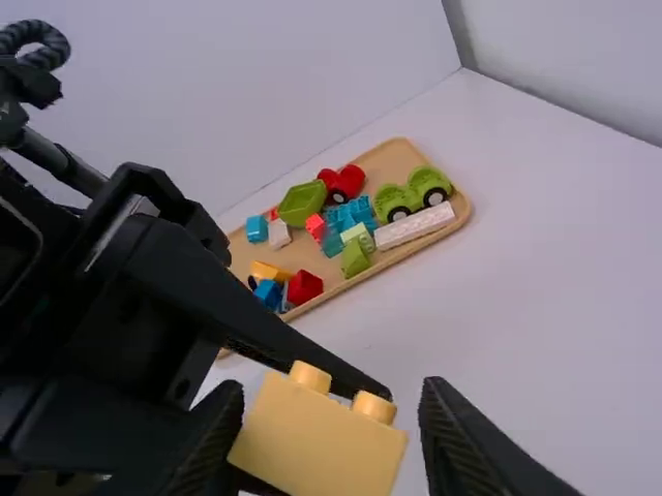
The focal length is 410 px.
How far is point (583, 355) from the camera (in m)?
0.298
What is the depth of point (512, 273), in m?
0.381
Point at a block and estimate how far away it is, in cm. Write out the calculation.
Location: (308, 444)
Opposite edges: (253, 408), (397, 475)
Span in pixels = sqrt((397 - 253)^2 + (475 - 408)^2) = 159 px
Actual span: about 3.1 cm
Distance = focal length * actual span / span in pixels = 410 * 3.1 / 159 = 8.0 cm
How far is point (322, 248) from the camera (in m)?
0.532
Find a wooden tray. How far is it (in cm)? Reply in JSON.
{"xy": [389, 162], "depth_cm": 62.5}
